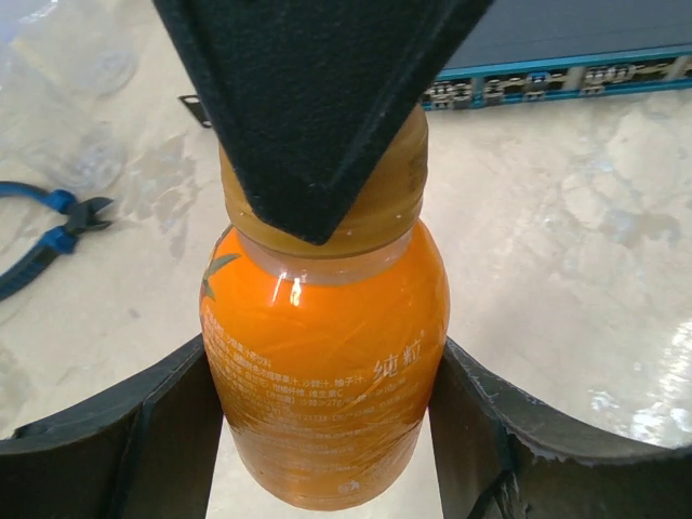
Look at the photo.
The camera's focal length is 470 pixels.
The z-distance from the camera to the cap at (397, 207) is 85 mm.
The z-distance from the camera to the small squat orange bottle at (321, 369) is 98 mm.
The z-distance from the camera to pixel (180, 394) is 99 mm.
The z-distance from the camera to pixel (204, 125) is 406 mm.
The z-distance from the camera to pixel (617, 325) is 292 mm.
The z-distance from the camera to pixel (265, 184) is 69 mm.
